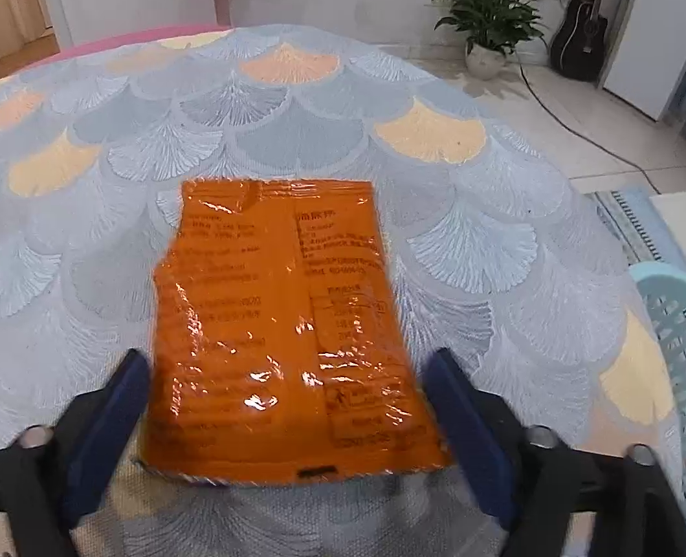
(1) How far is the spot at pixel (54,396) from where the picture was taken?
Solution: 10.2 cm.
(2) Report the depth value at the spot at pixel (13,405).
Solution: 9.7 cm.
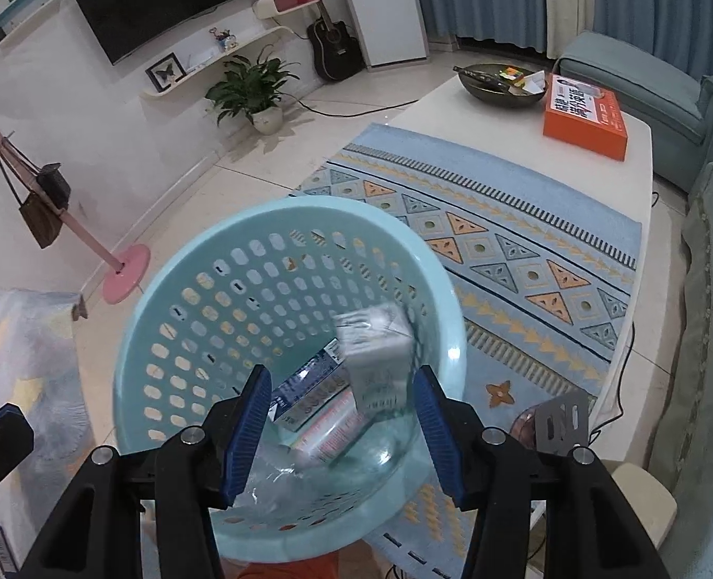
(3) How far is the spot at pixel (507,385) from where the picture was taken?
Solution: 36.8 cm.
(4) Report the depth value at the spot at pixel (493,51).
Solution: 180.4 cm.
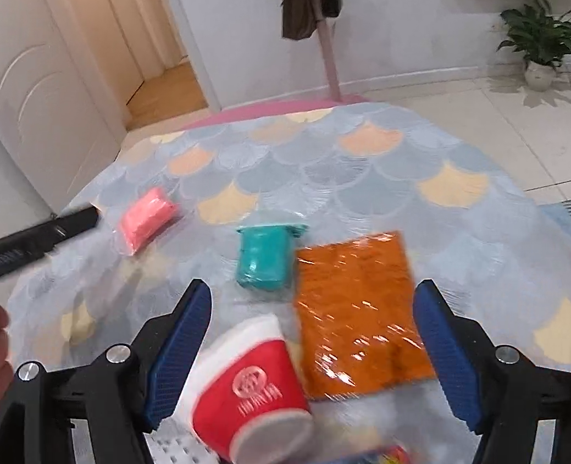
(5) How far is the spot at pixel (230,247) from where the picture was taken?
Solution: 27.1 cm.
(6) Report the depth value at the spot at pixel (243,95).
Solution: 174.9 cm.
